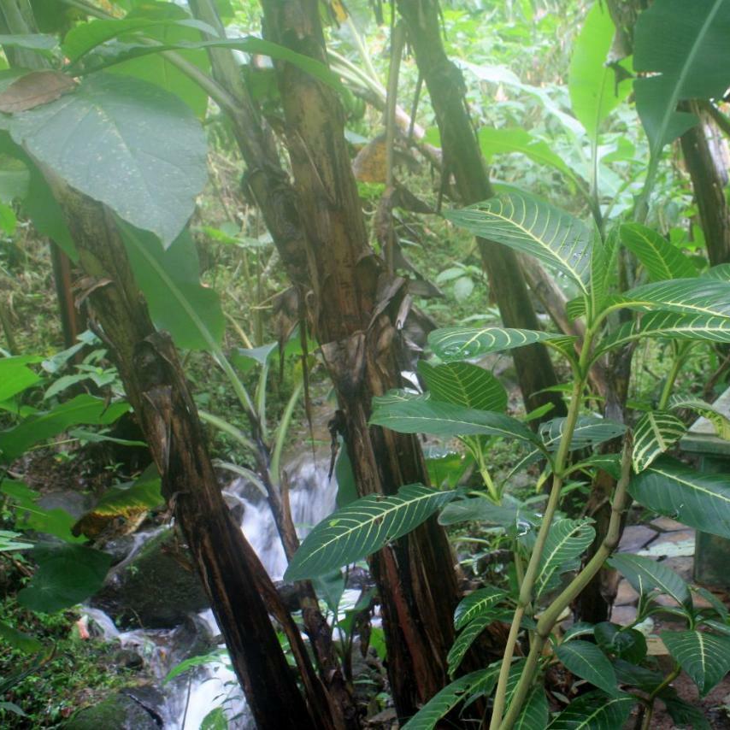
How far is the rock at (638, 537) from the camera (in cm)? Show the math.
Endpoints: (620, 537), (656, 537)
Actual size ≈ 15.3 cm
Apparent size = 656 - 620 = 36 px
Focal length ≈ 800 px
Depth = focal length · actual size / apparent size = 800 · 15.3 / 36 = 340.0 cm
